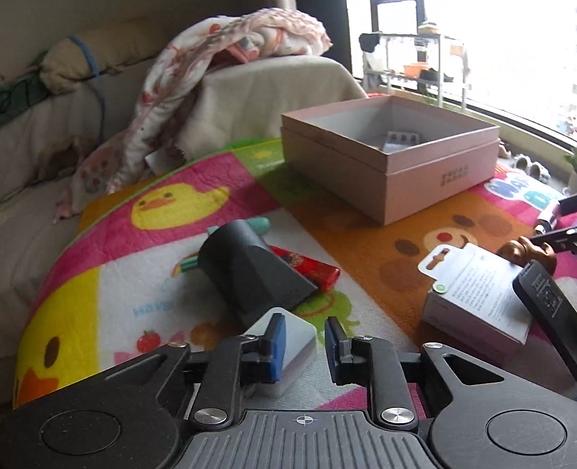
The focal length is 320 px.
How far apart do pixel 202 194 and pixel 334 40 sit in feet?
3.00

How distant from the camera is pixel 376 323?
189 millimetres

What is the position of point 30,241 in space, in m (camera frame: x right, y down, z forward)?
(-0.548, 0.007, 0.507)

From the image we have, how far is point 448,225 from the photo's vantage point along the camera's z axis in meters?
0.26

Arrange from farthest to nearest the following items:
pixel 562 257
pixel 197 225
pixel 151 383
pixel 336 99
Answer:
1. pixel 336 99
2. pixel 197 225
3. pixel 562 257
4. pixel 151 383

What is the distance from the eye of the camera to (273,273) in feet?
0.66

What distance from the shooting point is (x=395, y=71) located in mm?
2311

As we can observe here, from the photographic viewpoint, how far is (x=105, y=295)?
9.09 inches

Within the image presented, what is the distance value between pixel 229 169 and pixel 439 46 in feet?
6.60

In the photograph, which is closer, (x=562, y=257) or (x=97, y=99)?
(x=562, y=257)

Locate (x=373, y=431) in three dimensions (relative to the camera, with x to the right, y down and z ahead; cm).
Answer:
(1.7, 4.0, 5.4)

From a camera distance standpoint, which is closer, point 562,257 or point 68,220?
point 562,257

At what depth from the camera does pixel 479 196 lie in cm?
30.0

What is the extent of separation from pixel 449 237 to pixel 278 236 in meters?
0.15

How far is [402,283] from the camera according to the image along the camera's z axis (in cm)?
21.4

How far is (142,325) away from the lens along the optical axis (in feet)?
0.67

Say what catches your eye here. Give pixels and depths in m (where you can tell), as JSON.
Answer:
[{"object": "black nozzle", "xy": [256, 277], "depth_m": 0.196}, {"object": "red lighter", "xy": [307, 268], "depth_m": 0.224}, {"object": "white charger cube", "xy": [288, 353]}, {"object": "white cable box", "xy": [477, 298]}, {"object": "open pink box", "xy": [392, 158], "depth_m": 0.239}]

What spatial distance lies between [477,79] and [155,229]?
8.705 ft
